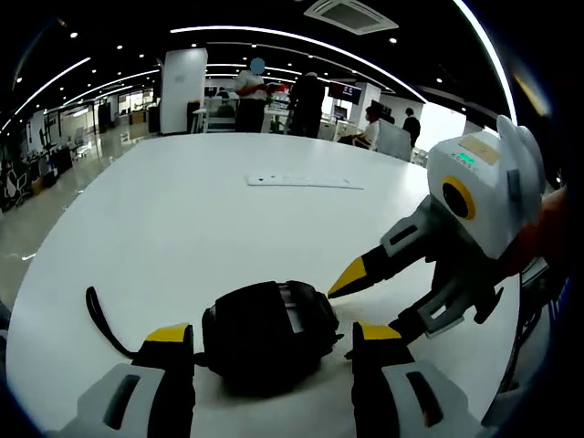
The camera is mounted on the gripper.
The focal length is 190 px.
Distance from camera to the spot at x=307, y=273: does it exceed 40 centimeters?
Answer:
No
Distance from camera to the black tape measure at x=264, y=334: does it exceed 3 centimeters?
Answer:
Yes
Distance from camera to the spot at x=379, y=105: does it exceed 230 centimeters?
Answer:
Yes
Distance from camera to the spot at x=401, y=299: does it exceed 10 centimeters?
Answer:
Yes
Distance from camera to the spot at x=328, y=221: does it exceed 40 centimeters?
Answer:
No
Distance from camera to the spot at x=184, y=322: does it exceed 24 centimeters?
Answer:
No
